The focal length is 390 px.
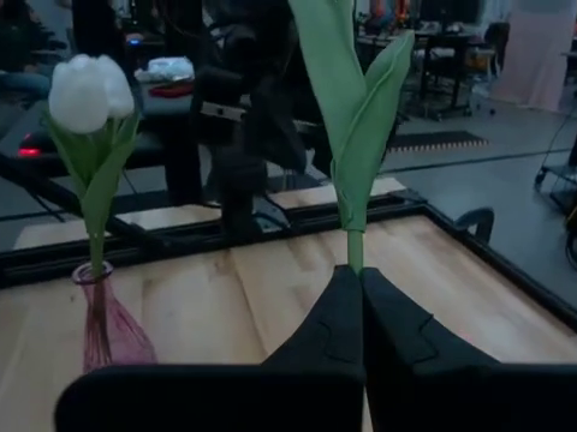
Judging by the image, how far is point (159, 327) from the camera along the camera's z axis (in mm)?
500

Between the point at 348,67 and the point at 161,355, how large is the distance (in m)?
0.43

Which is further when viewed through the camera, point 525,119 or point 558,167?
point 525,119

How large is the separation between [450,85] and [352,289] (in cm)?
526.7

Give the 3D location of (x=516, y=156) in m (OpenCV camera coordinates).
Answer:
(2.058, -0.537, 3.344)

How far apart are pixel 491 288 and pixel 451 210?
206.3 centimetres

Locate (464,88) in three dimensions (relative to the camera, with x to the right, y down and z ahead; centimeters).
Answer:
(222.5, -161.6, 473.6)

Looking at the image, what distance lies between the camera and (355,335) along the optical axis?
0.07 metres

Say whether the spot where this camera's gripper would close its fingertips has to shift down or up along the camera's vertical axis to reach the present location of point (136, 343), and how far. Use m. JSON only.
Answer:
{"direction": "down", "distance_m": 0.111}

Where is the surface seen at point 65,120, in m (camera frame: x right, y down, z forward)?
(-0.143, -0.062, 0.264)

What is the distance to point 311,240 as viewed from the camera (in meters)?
0.67

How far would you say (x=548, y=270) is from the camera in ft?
6.20

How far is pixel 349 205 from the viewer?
0.388 feet

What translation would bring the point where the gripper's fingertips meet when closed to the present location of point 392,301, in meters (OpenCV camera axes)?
(0.002, -0.001, -0.027)

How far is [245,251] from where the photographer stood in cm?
64.5

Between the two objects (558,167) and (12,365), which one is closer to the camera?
(12,365)

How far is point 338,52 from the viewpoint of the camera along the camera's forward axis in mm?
122

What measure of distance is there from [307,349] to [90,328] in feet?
1.26

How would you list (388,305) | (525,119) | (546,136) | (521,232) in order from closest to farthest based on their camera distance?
(388,305) → (521,232) → (546,136) → (525,119)

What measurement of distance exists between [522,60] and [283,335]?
551.1 centimetres

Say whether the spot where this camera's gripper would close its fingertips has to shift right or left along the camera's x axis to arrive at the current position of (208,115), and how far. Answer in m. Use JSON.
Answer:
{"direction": "left", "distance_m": 0.087}

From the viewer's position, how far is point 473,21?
4289 millimetres

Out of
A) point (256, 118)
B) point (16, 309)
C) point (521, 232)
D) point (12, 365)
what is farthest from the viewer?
point (521, 232)

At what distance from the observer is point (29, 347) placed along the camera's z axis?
0.48 meters

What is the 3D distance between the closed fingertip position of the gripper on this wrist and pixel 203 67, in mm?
270

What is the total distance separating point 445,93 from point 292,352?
17.415 ft

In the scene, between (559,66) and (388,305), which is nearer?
(388,305)
